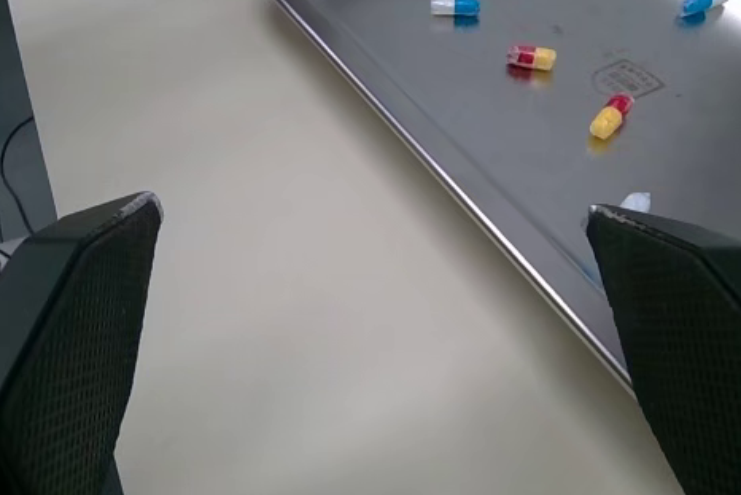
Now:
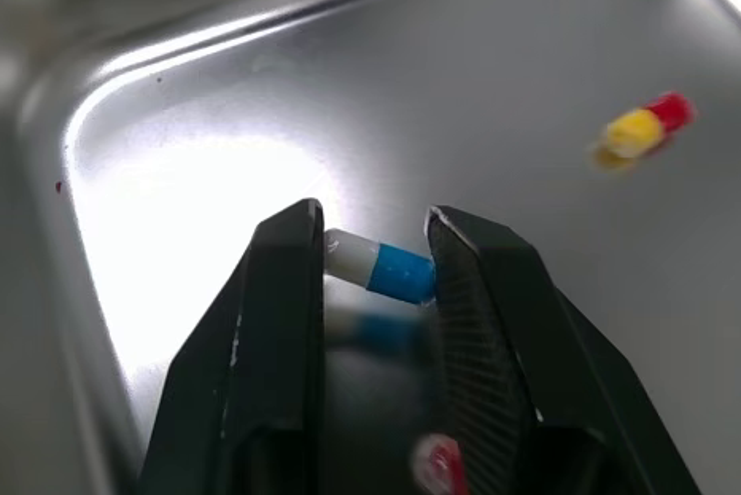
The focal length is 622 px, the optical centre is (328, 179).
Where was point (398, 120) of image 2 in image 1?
out of view
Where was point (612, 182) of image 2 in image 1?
out of view
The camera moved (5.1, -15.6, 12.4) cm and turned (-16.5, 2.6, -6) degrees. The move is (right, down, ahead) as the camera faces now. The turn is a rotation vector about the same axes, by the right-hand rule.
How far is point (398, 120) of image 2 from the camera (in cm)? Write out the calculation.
Same point in image 1: out of view, so can't triangulate
Depth by eye ≈ 14.1 cm
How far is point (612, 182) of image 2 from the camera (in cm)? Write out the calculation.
Same point in image 1: out of view, so can't triangulate
Depth by eye ≈ 13.4 cm
